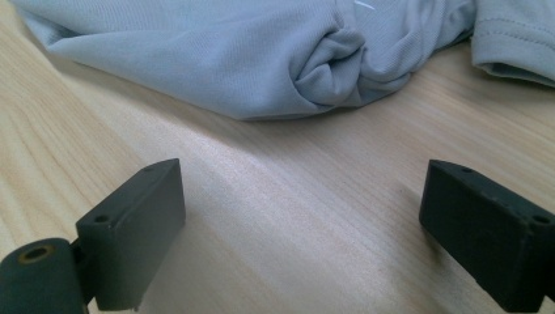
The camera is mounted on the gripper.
Tell me whether the spot at 250,240 is closer to the camera than the spot at 369,42.
[a] No [b] Yes
-> [b] Yes
Tell me whether the spot at 494,106 is closer to the camera than the spot at 503,251.
[a] No [b] Yes
-> [a] No
Tell me whether the spot at 261,105 is closer to the camera than the spot at 440,12.
[a] Yes [b] No
-> [a] Yes
If I'm looking through this camera, how far away is the spot at 126,153?
[a] 11 cm [b] 6 cm
-> [a] 11 cm
how far between the spot at 261,105 and the spot at 126,153
[a] 6 cm [b] 2 cm [c] 4 cm [d] 3 cm
-> [a] 6 cm
Report the point-to-point distance between the spot at 494,106 and the spot at 369,42.
[a] 6 cm [b] 4 cm
-> [a] 6 cm
